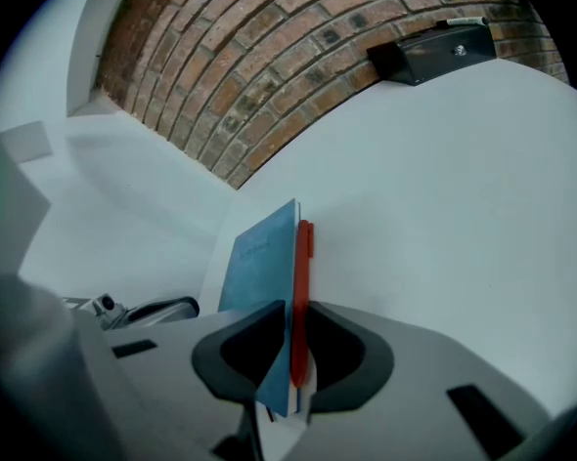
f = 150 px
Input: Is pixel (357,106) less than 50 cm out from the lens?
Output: yes
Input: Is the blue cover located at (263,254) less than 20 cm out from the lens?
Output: yes
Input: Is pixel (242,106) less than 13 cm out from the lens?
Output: no
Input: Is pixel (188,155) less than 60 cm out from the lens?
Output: yes
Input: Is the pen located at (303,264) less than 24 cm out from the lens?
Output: yes
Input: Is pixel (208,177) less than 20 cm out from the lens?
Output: no
